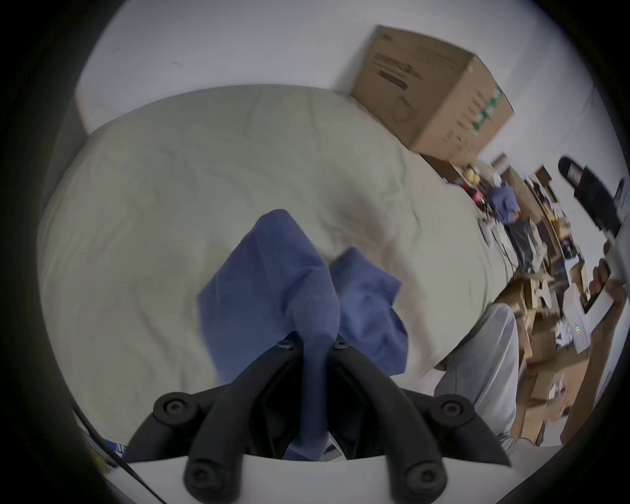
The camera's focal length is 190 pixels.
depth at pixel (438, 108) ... 41.7 cm
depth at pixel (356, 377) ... 6.2 cm
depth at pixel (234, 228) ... 28.0 cm
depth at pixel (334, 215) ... 33.9 cm
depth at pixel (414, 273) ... 32.8 cm
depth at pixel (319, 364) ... 8.2 cm
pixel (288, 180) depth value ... 35.3 cm
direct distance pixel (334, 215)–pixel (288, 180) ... 11.7 cm
